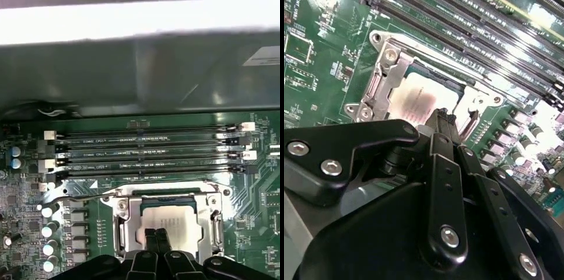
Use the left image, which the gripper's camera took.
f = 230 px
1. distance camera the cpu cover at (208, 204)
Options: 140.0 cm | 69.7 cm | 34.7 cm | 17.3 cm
17.3 cm
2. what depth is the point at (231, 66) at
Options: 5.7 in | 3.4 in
3.4 in
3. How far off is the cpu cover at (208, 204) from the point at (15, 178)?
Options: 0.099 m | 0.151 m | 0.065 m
0.151 m
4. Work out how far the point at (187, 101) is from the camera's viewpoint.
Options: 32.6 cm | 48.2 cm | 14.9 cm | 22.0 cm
14.9 cm
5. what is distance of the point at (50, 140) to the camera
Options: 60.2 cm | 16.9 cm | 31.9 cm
16.9 cm
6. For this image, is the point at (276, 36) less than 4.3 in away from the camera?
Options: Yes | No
Yes
